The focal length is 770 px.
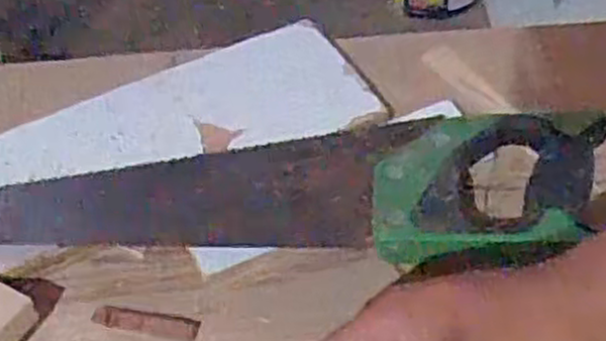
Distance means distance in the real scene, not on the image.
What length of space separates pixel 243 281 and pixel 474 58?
0.255 metres

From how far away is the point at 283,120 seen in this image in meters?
0.533

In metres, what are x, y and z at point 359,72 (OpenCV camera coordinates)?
(0.042, -0.072, 0.574)

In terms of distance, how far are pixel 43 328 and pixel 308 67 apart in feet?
0.850

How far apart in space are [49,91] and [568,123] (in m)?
0.390

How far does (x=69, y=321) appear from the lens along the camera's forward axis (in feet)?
1.508

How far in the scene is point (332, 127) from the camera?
0.527 meters

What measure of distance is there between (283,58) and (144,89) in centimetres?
10.5

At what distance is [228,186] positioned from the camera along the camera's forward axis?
49.4cm

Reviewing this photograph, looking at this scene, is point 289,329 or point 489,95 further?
point 489,95

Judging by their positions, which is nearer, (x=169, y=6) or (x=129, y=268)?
(x=129, y=268)

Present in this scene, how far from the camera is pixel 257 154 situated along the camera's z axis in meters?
0.513

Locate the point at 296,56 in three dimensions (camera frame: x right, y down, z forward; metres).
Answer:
(-0.005, -0.084, 0.579)

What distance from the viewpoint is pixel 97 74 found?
0.622 meters

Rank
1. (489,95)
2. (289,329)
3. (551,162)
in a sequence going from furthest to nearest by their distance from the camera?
(489,95) > (551,162) > (289,329)

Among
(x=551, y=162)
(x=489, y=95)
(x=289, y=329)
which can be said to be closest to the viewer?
(x=289, y=329)

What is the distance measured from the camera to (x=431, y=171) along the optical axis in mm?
480

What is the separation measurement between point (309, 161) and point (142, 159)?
0.116 m

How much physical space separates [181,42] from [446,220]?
0.932ft

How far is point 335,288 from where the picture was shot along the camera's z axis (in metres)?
0.471

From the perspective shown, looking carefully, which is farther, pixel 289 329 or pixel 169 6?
pixel 169 6

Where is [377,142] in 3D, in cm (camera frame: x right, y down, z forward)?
(4.9, -1.8, 50.9)

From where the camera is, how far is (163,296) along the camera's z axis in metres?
0.473
